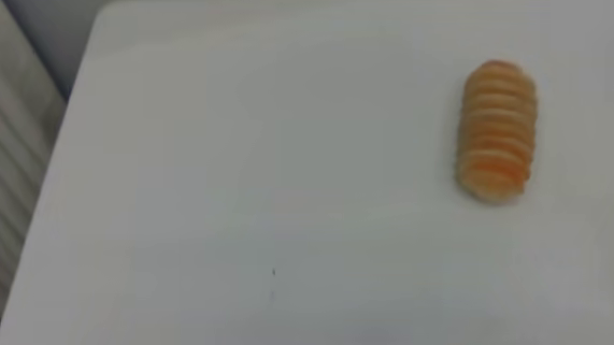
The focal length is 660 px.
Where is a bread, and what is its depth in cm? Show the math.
Location: (500, 102)
Opposite edges: (459, 128), (534, 134)
Apparent span = √((534 − 459)² + (134 − 128)²) = 75 px
Actual span ≈ 6.3 cm
Distance from the camera = focal length × actual span / apparent span = 660 × 6.3 / 75 = 55.4 cm
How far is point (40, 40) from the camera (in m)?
0.746
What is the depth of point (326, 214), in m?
0.561
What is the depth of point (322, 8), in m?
0.699
